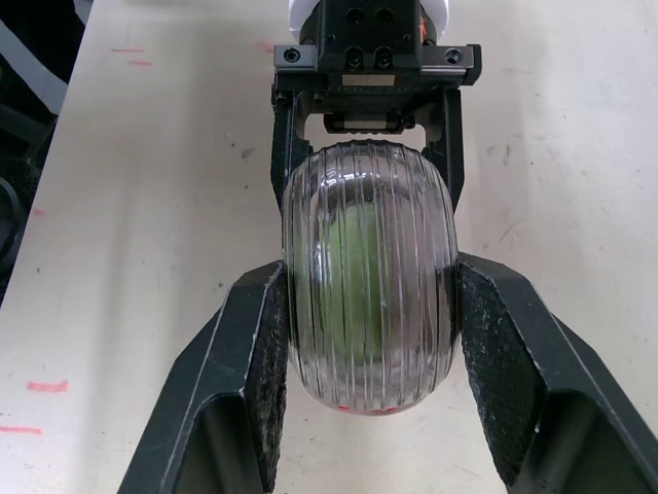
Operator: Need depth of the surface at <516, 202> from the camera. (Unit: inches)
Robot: 8.3 in.
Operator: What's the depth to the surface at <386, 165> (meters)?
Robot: 0.097 m.
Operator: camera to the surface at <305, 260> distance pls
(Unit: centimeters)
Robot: 9.1 cm.
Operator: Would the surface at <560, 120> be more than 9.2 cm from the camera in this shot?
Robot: Yep.
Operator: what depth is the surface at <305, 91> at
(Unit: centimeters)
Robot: 14.6 cm.
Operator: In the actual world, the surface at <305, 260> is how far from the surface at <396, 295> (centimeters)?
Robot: 2.2 cm.
